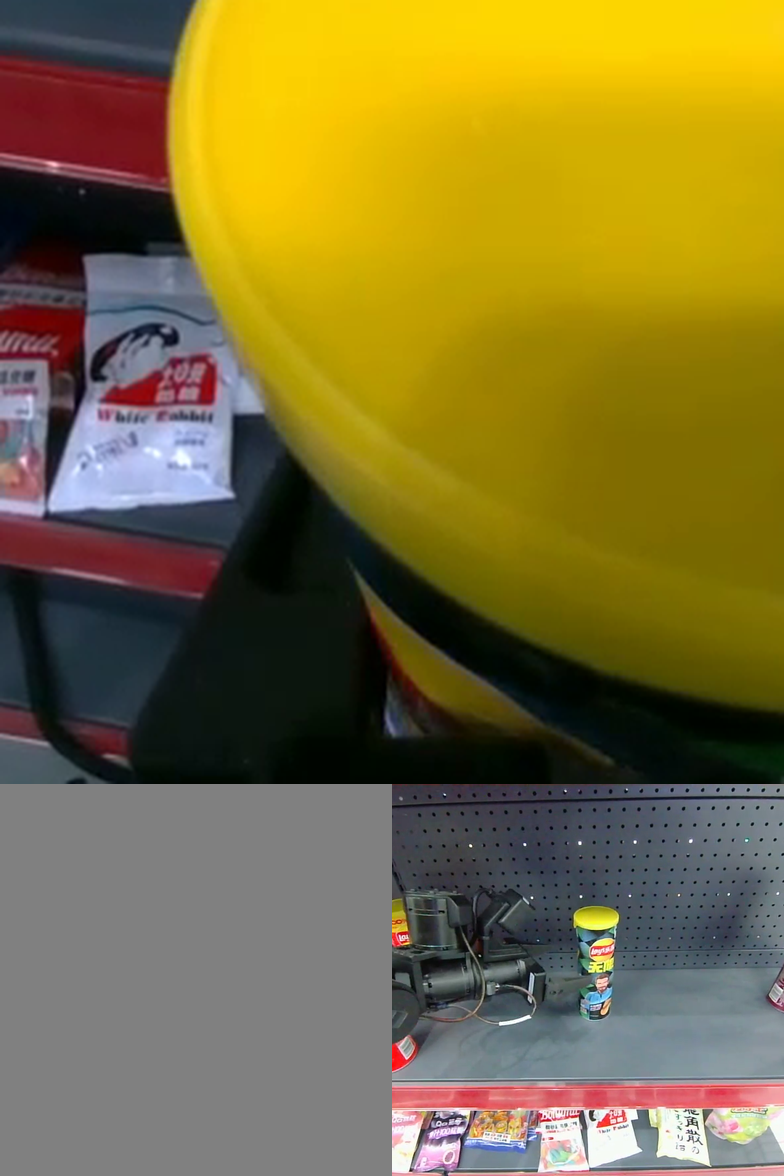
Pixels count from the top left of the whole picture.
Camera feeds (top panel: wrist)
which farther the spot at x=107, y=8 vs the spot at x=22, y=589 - the spot at x=22, y=589
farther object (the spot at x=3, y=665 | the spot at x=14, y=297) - the spot at x=3, y=665
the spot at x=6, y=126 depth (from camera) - 34 cm
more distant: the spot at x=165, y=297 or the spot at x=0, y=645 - the spot at x=0, y=645
